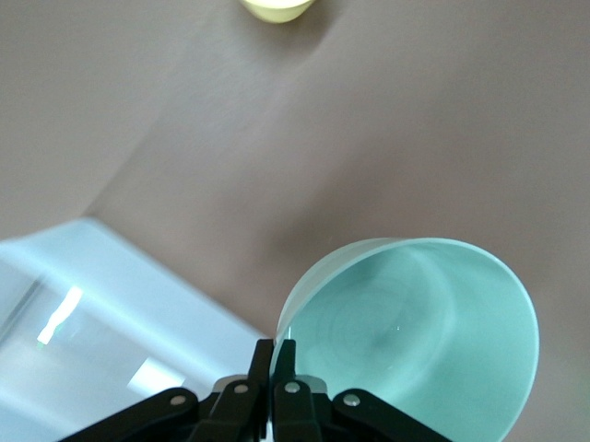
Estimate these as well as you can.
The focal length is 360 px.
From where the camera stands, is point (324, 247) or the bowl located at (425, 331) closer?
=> bowl located at (425, 331)
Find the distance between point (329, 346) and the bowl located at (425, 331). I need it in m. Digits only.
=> 0.053
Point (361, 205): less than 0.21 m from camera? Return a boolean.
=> False
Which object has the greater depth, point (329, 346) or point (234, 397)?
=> point (329, 346)
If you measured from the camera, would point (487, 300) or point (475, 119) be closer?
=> point (487, 300)
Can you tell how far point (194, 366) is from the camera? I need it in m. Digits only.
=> 0.252
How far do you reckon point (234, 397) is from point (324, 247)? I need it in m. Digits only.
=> 0.232
